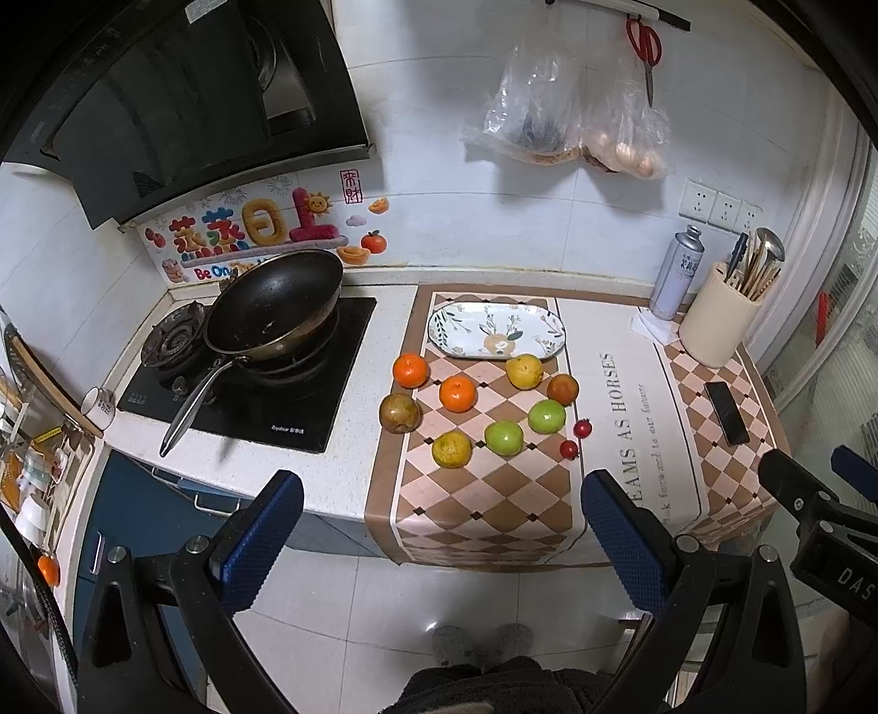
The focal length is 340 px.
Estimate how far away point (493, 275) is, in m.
0.775
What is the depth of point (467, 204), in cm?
64.9
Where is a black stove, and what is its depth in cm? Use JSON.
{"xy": [279, 405], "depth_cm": 59.4}
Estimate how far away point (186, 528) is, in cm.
81.3
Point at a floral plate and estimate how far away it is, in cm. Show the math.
Pixel: (477, 330)
Edge pixels: (428, 330), (564, 330)
Size in the image = 564 - 428 = 136 px
Actual size ~ 27.9 cm
Distance from the camera = focal length * actual size / size in the image = 340 * 27.9 / 136 = 69.8 cm
